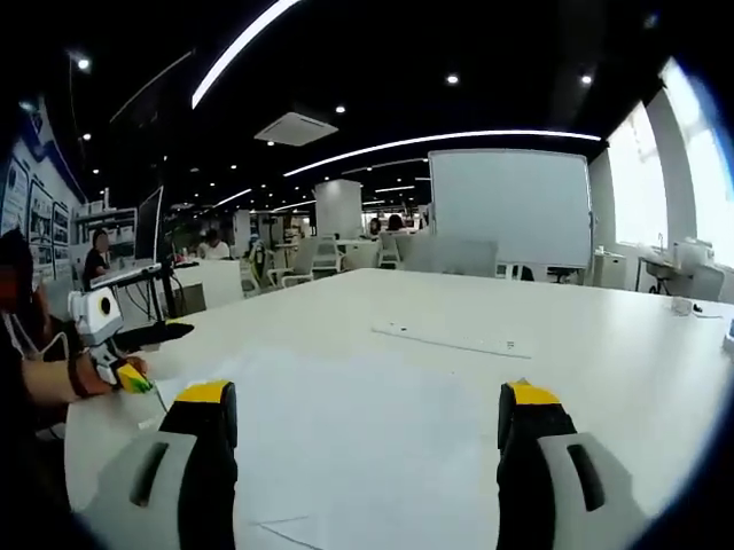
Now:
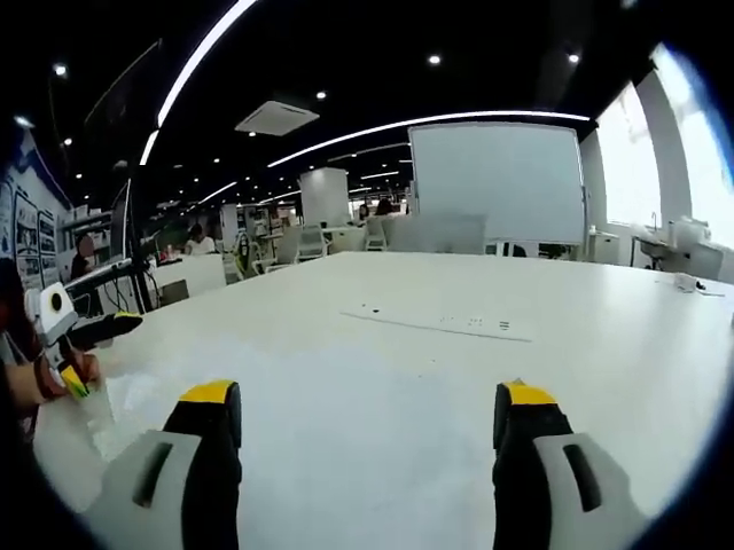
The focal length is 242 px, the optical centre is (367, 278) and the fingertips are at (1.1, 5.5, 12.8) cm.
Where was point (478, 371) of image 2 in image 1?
[485, 385]
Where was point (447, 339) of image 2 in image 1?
[459, 355]
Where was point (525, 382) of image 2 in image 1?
[530, 382]
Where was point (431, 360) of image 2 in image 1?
[444, 374]
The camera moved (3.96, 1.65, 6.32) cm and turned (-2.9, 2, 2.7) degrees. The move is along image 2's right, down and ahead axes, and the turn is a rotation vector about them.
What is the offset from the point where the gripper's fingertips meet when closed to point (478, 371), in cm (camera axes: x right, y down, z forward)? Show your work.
Same point in image 1: (485, 385)
Lens distortion: too large to triangulate
Depth ≈ 20.9 cm
Right of the camera ≈ 11.0 cm
Down from the camera ≈ 9.3 cm
Offset = (right, down, depth) - fingertips = (11.0, 9.3, 20.9) - (1.1, 5.5, 12.8) = (9.9, 3.8, 8.1) cm
Between the fingers? no
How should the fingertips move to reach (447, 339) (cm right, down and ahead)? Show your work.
Same point in image 1: (459, 355)
Lens distortion: small
Without the rotation = (459, 355) rotated by (2.9, -2, -2.7) degrees = (451, 337)
Disparity in x = 451 - 447 = 4 px, too small to triangulate
Depth ≈ 28.1 cm
Right of the camera ≈ 9.9 cm
Down from the camera ≈ 7.6 cm
Offset = (right, down, depth) - fingertips = (9.9, 7.6, 28.1) - (1.1, 5.5, 12.8) = (8.8, 2.1, 15.3) cm
Between the fingers? no
